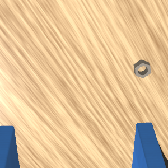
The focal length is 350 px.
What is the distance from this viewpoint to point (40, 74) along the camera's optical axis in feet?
0.970

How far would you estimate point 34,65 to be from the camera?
0.956 ft

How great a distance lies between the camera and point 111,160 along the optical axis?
1.144 feet

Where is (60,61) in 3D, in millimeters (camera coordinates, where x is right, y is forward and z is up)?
(-19, 291, 18)

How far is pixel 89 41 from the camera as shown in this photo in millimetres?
284

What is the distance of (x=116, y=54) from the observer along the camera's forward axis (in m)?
0.291

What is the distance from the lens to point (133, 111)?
320 millimetres

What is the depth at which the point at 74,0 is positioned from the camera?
0.266 m

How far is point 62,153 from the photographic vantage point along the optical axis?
0.340 m

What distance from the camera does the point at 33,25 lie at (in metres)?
0.274
